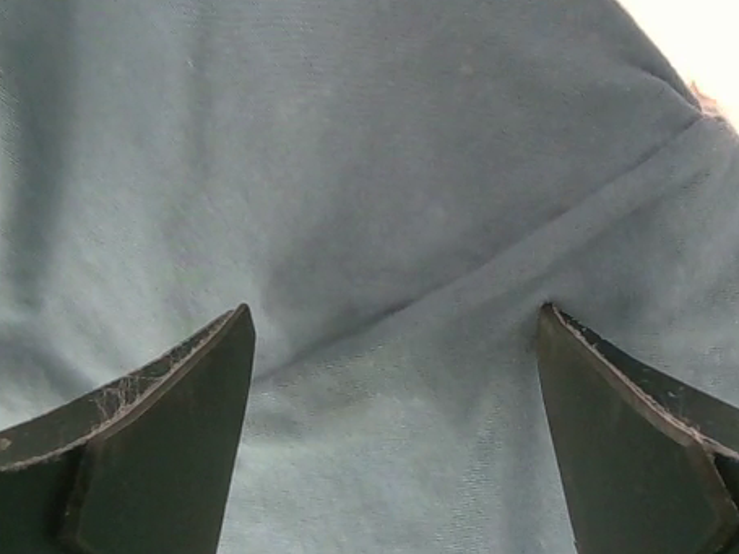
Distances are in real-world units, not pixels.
How much distance lies between point (361, 486) and point (257, 468), point to point? No need to be exact. Reply in plain English.
Estimated: 3 cm.
How far back from the lens is point (257, 468)? No need to be exact. Reply in plain English.
That's 18 cm.
What depth does the camera see point (197, 140) at? No need to be exact. Reply in plain English.
Looks like 16 cm.
What's the camera's distance to point (361, 486)? No need to be exact. Reply in plain English.
Approximately 18 cm.
From the viewpoint of this shot, is point (111, 299) under 39 cm away?
Yes
point (557, 553) further than 40 cm from cam
No
